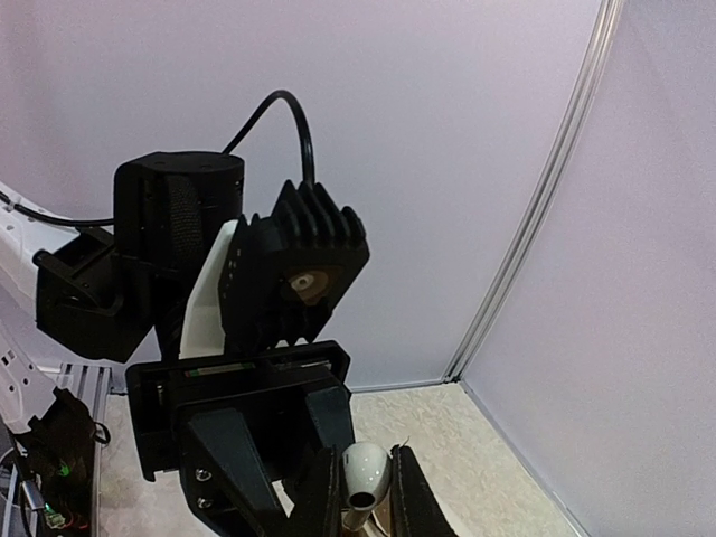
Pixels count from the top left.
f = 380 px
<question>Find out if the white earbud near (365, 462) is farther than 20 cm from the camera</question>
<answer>No.</answer>
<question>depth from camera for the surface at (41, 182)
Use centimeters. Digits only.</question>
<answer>36</answer>
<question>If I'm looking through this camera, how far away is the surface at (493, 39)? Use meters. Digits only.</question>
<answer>0.50</answer>
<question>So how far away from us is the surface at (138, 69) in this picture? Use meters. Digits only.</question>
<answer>0.35</answer>
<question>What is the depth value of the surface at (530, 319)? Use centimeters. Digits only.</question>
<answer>71</answer>
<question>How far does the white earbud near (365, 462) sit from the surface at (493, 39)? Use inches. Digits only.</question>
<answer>24</answer>
